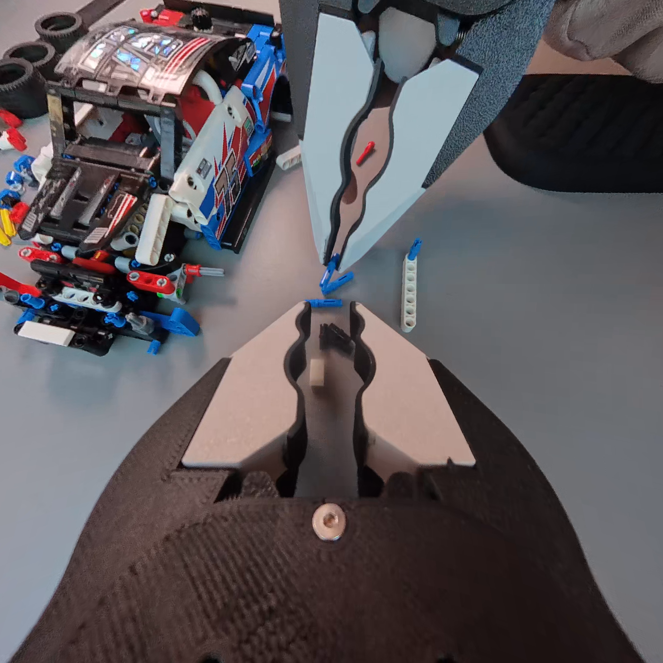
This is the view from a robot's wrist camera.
Q: quick check: the surface at (347,297) or the surface at (323,19) closer to cam?
[a] the surface at (323,19) [b] the surface at (347,297)
A: a
Q: The surface at (258,406) closer than the surface at (465,383)?
[a] Yes [b] No
A: a
Q: depth from camera for the plain grey bench at (538,358)
[a] 17.1cm [b] 9.7cm [c] 5.5cm [d] 3.1cm
A: a
